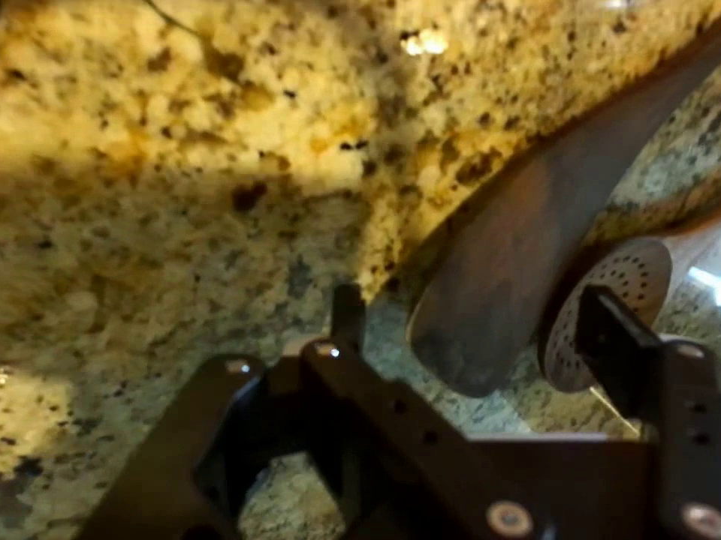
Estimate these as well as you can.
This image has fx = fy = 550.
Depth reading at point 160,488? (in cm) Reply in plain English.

Approximately 8.3 centimetres.

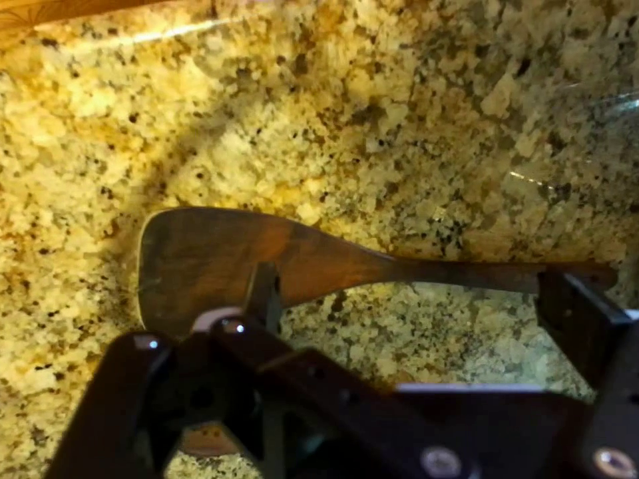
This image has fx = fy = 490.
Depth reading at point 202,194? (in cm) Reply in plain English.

Approximately 26.6 centimetres.

